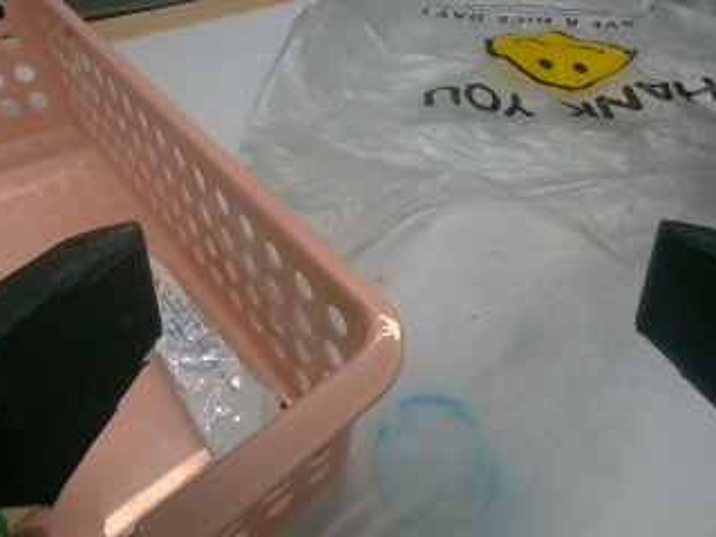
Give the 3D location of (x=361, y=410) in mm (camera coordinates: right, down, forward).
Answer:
(1, 28, 97)

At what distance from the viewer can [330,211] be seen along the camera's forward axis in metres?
0.258

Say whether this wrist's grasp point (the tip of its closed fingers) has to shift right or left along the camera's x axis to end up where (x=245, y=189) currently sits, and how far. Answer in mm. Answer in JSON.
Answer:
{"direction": "left", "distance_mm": 41}

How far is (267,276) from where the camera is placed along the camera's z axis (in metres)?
0.154

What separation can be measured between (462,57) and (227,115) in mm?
191

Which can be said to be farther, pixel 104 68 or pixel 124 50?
pixel 124 50

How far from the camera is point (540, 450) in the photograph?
0.579ft

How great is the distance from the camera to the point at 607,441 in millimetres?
180

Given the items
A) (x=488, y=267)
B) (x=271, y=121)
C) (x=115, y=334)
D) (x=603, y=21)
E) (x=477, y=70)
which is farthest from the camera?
(x=603, y=21)

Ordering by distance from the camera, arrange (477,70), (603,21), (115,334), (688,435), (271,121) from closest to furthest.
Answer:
(115,334) < (688,435) < (271,121) < (477,70) < (603,21)

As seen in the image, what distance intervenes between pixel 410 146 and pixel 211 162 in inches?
6.72

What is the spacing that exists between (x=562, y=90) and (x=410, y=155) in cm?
14.8

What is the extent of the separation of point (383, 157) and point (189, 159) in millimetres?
146

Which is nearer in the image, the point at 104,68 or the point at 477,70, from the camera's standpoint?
the point at 104,68

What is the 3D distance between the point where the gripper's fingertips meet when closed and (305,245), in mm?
30

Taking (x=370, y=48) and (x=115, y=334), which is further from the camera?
(x=370, y=48)

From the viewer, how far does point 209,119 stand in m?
0.313

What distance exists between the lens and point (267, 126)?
30.7 cm

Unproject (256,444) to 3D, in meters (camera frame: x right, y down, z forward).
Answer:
(-0.019, 0.033, 0.091)

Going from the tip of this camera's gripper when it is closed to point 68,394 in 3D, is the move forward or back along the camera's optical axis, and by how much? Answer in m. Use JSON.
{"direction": "back", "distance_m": 0.044}

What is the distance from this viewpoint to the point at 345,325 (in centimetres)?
12.6

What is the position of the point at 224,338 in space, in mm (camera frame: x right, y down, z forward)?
(-55, 29, 202)

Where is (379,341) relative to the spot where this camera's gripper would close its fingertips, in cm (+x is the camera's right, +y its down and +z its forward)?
(-0.4, 2.1, 0.0)

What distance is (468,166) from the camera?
11.36 inches

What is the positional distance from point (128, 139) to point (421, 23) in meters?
0.292

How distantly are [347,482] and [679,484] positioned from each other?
11.9 centimetres

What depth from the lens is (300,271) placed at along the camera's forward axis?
13.3 centimetres
